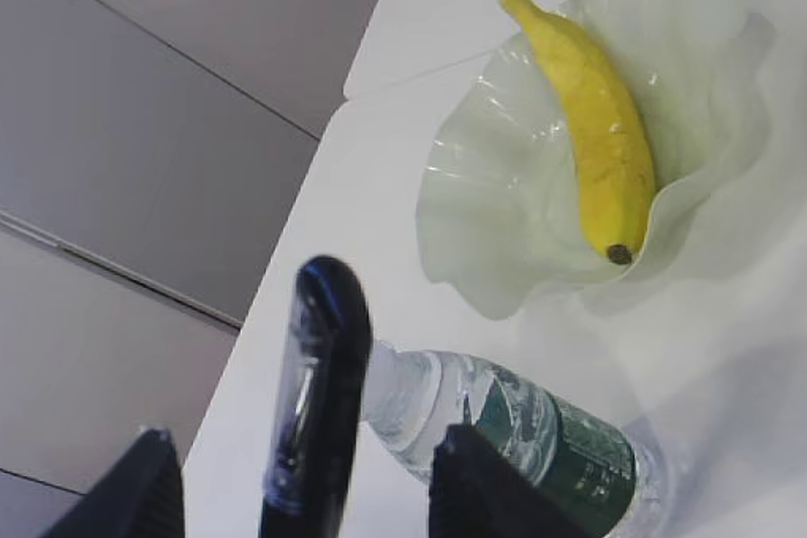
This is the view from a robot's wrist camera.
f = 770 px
Were the banana dragged directly toward the gripper, would it drift right or left in this view? -> left
Which vertical line of a 3x3 composition grid lies closer to the banana: left or right? -> right
